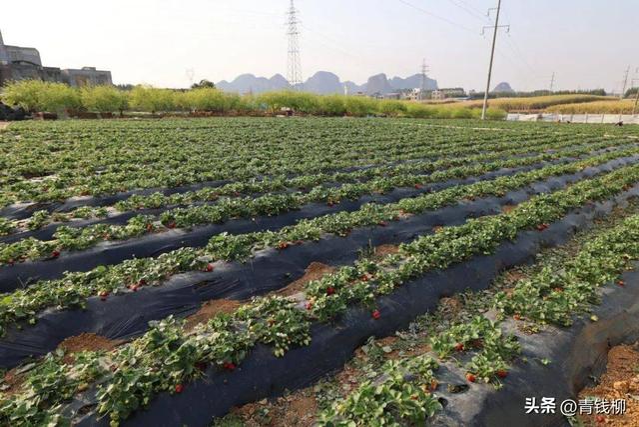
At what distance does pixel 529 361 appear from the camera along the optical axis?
412cm

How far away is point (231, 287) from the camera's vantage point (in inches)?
241

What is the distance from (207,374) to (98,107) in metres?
51.5

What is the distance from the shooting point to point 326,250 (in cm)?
732

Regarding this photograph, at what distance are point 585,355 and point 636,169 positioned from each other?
1512 cm

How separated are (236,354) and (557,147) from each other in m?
24.0

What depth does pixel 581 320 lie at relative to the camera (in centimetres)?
489

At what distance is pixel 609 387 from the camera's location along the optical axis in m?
4.41

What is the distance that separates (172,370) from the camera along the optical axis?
3.81 metres

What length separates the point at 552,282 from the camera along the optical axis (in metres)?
5.67

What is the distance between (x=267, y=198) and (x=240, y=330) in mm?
4910

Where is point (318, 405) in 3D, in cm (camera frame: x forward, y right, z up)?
(417, -2, -226)

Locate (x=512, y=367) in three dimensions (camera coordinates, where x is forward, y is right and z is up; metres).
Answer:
(4.01, 2.19, -1.75)

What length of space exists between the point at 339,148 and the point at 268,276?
45.6ft

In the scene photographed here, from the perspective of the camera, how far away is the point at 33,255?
6.25m

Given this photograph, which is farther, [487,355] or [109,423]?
[487,355]

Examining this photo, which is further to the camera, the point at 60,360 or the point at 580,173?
the point at 580,173

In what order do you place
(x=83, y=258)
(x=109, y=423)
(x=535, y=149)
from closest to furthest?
1. (x=109, y=423)
2. (x=83, y=258)
3. (x=535, y=149)

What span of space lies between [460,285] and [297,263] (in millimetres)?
3050

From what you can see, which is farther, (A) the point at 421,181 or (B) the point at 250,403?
(A) the point at 421,181

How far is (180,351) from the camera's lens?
387cm

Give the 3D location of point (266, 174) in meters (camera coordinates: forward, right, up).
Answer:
(12.94, -1.96, 1.43)

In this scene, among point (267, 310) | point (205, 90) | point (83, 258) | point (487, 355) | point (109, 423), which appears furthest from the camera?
point (205, 90)
